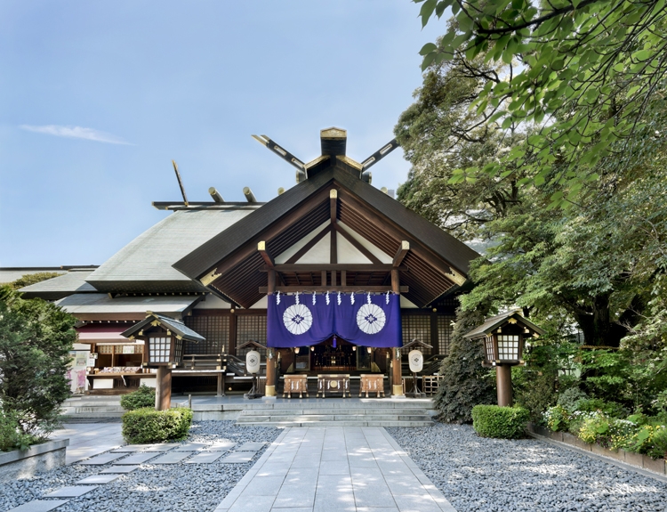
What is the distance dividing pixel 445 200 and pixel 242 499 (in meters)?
10.2

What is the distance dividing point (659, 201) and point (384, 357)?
1176 centimetres

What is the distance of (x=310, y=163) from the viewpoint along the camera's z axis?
11.8m

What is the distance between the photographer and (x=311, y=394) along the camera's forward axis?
12.8 m

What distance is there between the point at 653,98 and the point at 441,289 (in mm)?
8809

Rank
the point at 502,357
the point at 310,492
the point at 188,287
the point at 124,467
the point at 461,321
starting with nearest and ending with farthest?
the point at 310,492 < the point at 124,467 < the point at 502,357 < the point at 461,321 < the point at 188,287

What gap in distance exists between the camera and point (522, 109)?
10.9ft

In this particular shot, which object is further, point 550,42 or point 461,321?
point 461,321

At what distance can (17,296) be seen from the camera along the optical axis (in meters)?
6.10

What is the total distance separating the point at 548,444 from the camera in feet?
24.1

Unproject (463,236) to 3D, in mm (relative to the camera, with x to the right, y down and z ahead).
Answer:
(4325, -650, 14602)

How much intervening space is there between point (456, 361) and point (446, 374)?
18.7 inches

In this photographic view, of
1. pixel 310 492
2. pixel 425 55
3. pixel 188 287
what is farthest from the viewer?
pixel 188 287

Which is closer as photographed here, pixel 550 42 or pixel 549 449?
pixel 550 42

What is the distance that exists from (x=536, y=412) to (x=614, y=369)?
1604 millimetres

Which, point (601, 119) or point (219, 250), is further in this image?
point (219, 250)

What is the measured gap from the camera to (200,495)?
15.4 ft

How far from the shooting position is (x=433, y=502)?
14.0ft

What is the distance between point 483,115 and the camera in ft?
38.4

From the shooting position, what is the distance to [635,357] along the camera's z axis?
7312 millimetres

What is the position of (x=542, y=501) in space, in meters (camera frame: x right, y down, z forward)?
(2.07, 2.44, 4.37)

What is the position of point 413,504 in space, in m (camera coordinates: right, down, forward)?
(0.76, 2.37, 4.20)

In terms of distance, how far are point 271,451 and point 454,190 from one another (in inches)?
329
